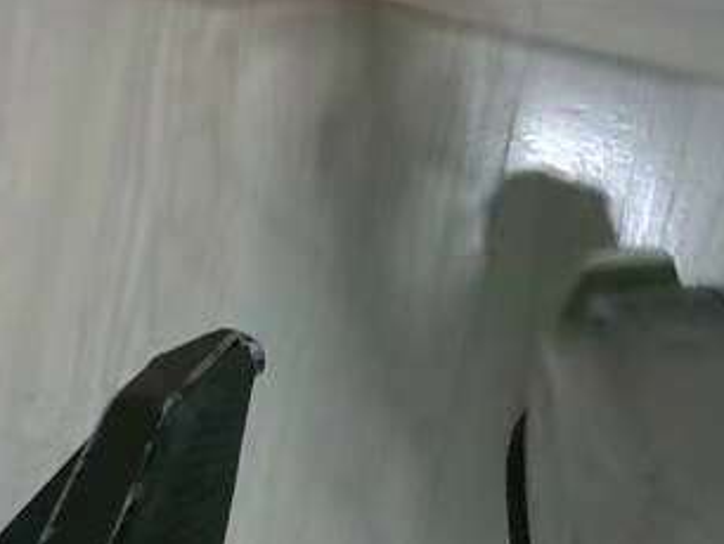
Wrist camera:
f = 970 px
Question: What is the direct line distance between pixel (221, 183) and pixel (498, 225) in inches? Format: JSON
Answer: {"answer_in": 6.5}

Question: Estimate, in the real 3D scene, the distance from pixel (181, 22) to pixel (36, 107). (in inches) Format: JSON
Answer: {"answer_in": 4.0}

Question: At what distance from the camera does pixel (36, 107) appear in inches? Format: JSON
Answer: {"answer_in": 23.2}

Question: depth from camera for pixel (181, 22)
(in inches) Format: JSON
Answer: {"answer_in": 22.4}

Question: Estimate how far from the lens pixel (221, 183) is. (in inches) Format: JSON
Answer: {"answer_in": 22.8}

